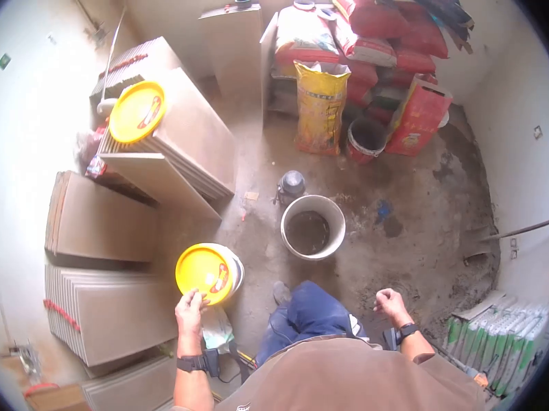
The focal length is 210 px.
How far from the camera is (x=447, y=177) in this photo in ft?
3.76

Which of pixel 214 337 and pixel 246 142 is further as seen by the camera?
pixel 246 142

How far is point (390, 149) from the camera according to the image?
1.24m

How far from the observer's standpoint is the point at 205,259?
915mm

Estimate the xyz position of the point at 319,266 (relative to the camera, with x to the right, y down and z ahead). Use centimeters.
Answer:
(26.8, 36.3, 120.6)

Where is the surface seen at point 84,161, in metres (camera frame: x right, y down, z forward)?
(-0.996, -0.228, 0.756)

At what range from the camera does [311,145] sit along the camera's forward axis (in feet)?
4.03

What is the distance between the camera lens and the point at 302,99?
3.271 feet

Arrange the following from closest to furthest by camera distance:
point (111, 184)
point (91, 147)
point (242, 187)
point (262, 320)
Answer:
point (91, 147), point (111, 184), point (262, 320), point (242, 187)

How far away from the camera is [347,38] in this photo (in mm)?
763

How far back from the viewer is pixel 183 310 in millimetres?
415

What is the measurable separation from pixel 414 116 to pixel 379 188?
1.751 ft

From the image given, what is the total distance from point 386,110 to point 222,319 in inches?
62.78

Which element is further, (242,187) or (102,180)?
(242,187)

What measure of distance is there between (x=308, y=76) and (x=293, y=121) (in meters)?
0.55

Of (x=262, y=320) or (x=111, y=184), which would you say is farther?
(x=262, y=320)

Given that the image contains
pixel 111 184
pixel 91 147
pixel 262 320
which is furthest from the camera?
pixel 262 320

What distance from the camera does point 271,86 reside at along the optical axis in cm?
120.4

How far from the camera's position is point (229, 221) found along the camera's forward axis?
1.31 m

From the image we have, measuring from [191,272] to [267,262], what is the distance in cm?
48.0

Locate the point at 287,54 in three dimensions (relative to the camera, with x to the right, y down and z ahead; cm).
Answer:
(8.3, -78.8, 89.7)

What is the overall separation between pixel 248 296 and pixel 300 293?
553mm

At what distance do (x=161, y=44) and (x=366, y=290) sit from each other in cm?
190.0
